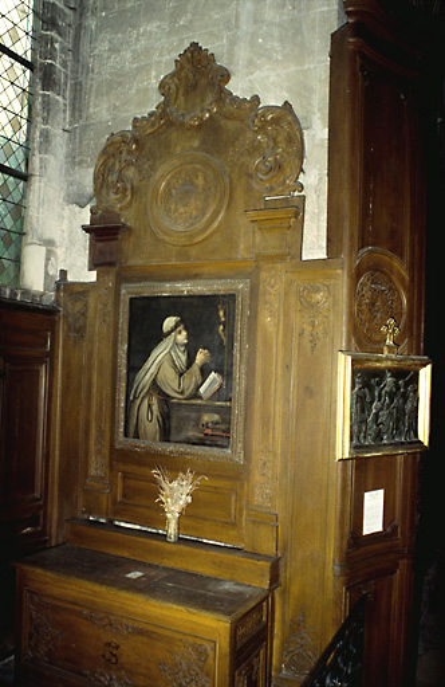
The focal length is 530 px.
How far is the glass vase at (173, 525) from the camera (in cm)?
398.2
